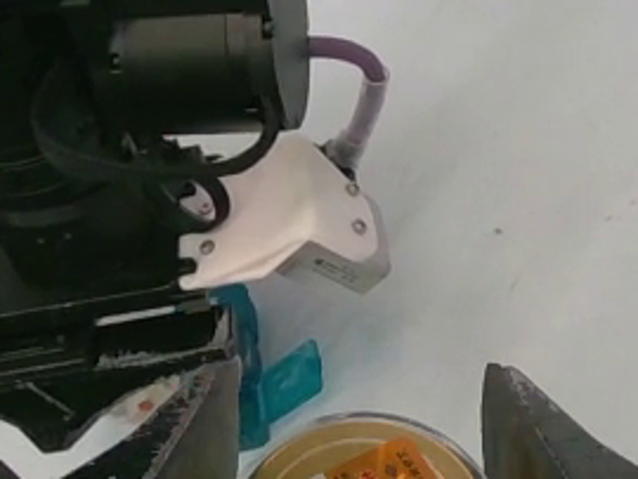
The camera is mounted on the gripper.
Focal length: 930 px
Identify the one closer to the camera: the spot at (469, 109) or the spot at (161, 355). spot at (161, 355)
distance from the spot at (157, 253) to the spot at (209, 27)? Answer in centimeters. Leave out the unit. 10.5
depth of the spot at (157, 253)
Answer in centimeters. Leave out the unit. 33.1
From the viewpoint of this shot, is the spot at (580, 284) under 60 cm away? yes
Which is closer: the spot at (185, 244), the spot at (79, 17)? spot at (79, 17)
Under 20 cm from the camera, the spot at (209, 27)? no
